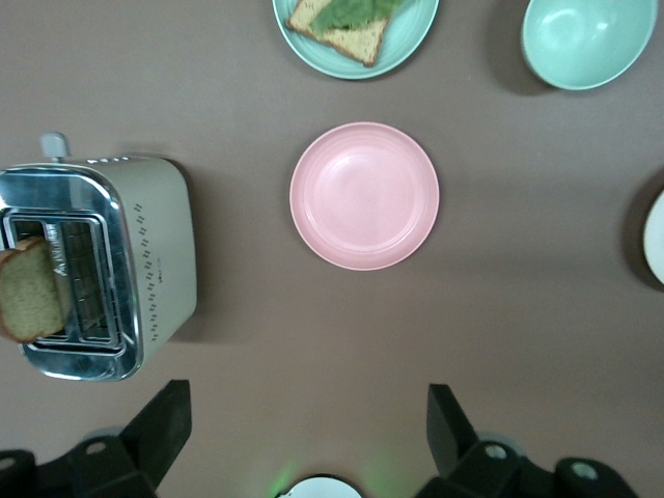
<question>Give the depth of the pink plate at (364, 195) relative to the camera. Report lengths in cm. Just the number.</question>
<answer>55.5</answer>
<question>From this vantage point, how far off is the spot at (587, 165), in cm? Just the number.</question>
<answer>52.0</answer>
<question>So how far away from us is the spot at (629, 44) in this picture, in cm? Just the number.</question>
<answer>45.1</answer>
